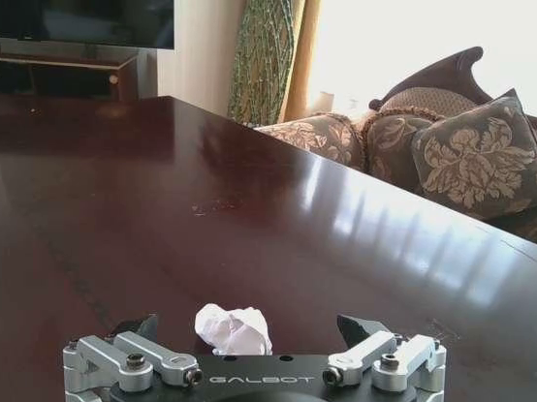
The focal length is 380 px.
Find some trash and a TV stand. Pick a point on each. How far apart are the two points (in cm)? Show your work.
Trash: at (233, 330), depth ≈ 22.3 cm
TV stand: at (32, 68), depth ≈ 204.7 cm
Gap in the image plane ≈ 144.8 cm
Depth gap = 204.7 - 22.3 = 182.4 cm
Distance = √(gap in the image plane² + depth gap²) = √(144.8² + 182.4²) = 232.9 cm
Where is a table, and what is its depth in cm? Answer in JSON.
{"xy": [119, 194], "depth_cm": 39.8}
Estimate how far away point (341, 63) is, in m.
2.384
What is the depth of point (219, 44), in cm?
263.9
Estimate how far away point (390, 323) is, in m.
0.265
